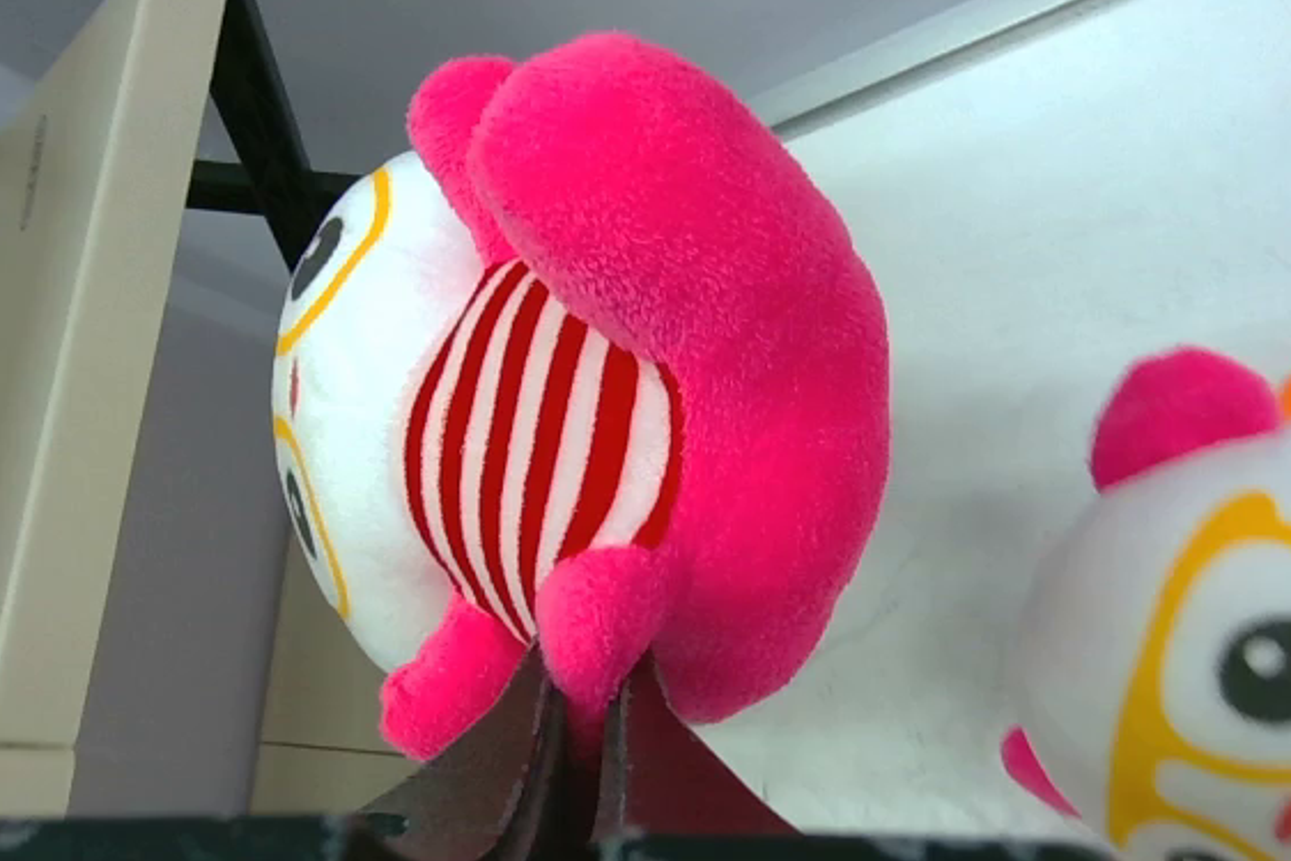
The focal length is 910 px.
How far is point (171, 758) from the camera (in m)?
0.471
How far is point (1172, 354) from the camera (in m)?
0.199
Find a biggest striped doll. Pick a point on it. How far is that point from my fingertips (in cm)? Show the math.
Where the fingertips would meet: at (605, 654), depth ~ 14.9 cm
Biggest striped doll: at (582, 361), depth ~ 14.0 cm
Ahead = object depth - fingertip depth = 14.0 - 14.9 = -0.9 cm
Right of the fingertips ~ -0.3 cm
Down from the fingertips ~ -4.6 cm
Distance = sqrt(ahead**2 + right**2 + down**2) = sqrt((-0.9)**2 + (-0.3)**2 + (-4.6)**2) = 4.7 cm
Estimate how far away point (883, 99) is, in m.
0.375
